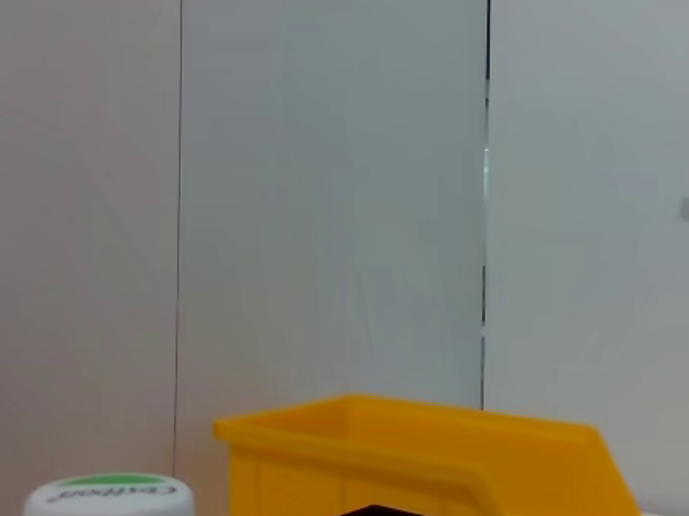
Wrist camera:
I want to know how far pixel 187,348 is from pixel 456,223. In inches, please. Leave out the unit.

13.7

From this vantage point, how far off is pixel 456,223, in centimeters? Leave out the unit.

87.4

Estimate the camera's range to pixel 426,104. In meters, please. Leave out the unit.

0.828

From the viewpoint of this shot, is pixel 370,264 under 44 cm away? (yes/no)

no

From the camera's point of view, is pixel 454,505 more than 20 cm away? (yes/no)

yes

